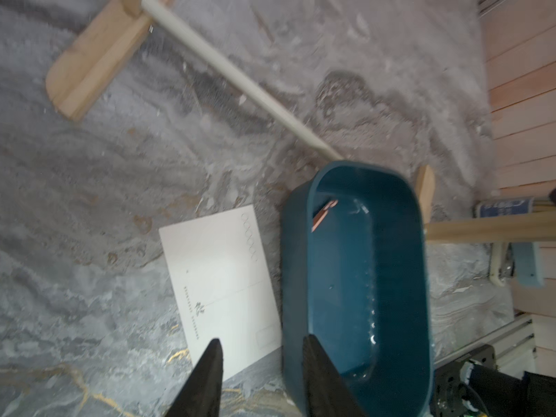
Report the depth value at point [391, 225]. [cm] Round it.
30

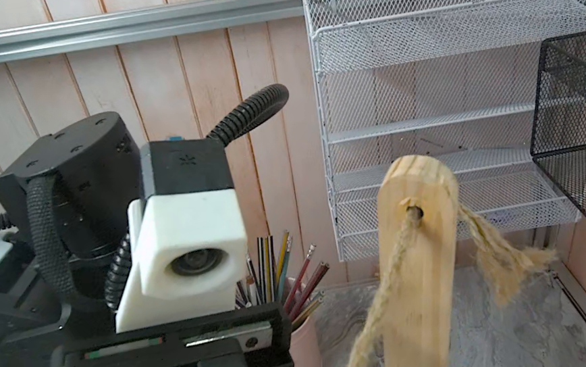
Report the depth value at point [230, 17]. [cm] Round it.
52

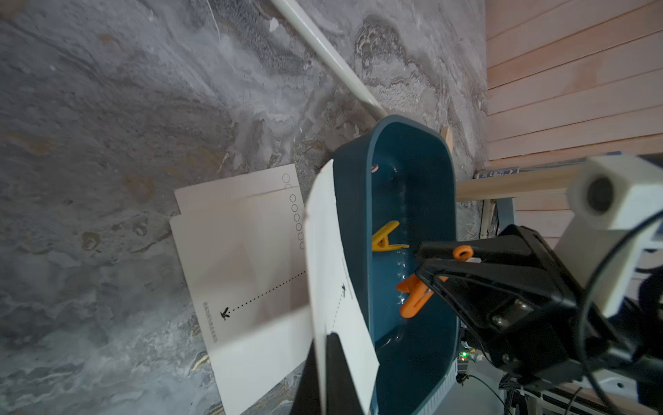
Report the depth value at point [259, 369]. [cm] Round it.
18

